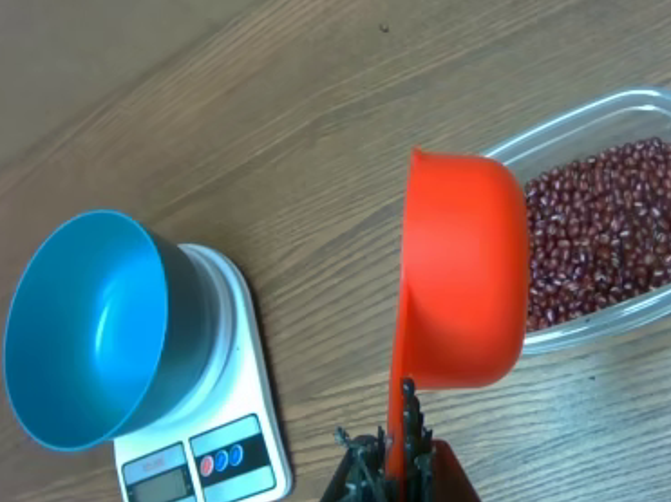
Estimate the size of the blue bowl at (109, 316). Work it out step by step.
Actual size ≈ 16.4 cm
Opposite edges: (40, 443), (162, 240)
Size in pixels = sqrt((162 - 40)^2 + (443 - 240)^2) = 237 px
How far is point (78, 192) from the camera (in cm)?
60.2
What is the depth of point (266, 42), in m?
0.534
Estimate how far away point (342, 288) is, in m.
0.444
